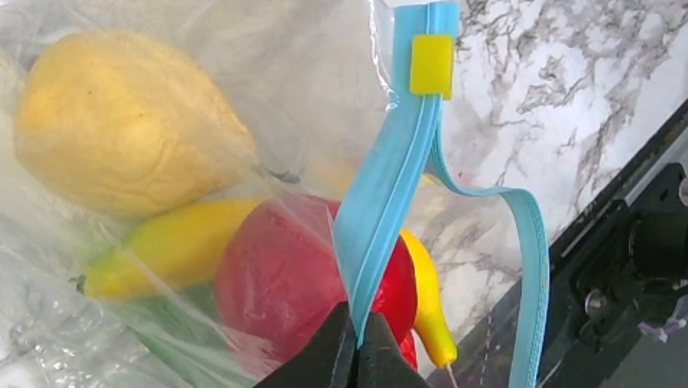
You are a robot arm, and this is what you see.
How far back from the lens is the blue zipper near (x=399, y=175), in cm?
13
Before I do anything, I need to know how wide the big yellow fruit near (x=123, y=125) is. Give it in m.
0.09
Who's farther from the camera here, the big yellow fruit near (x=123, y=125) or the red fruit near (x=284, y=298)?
big yellow fruit
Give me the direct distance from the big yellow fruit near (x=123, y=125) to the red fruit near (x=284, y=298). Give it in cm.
9
